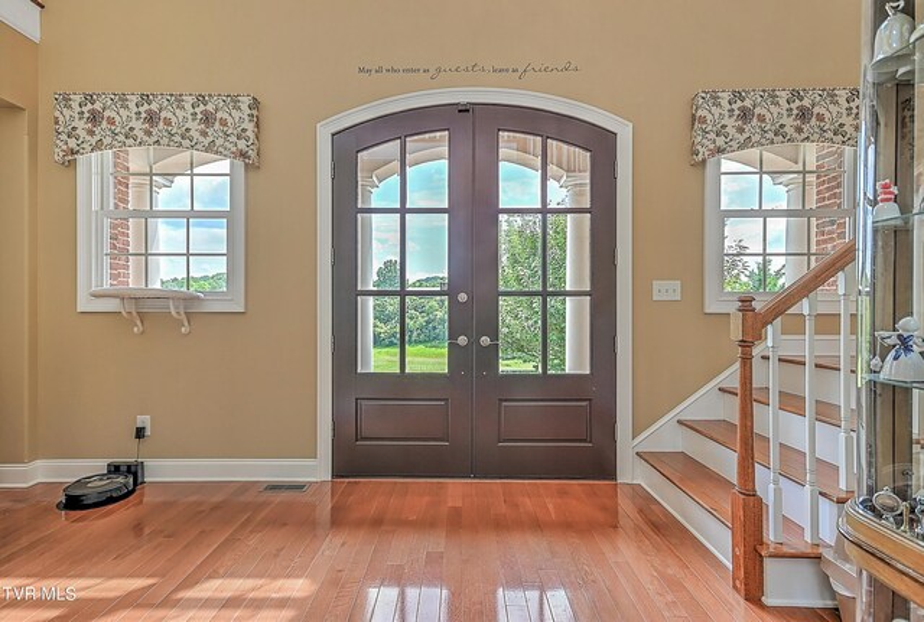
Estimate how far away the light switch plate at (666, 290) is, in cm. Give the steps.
Edge pixels: (651, 290), (681, 290)
Real size: about 18.4 cm
Size in the image = 681 - 651 = 30 px
Focal length: about 550 px
Distance from the camera = focal length * real size / size in the image = 550 * 18.4 / 30 = 337.3 cm
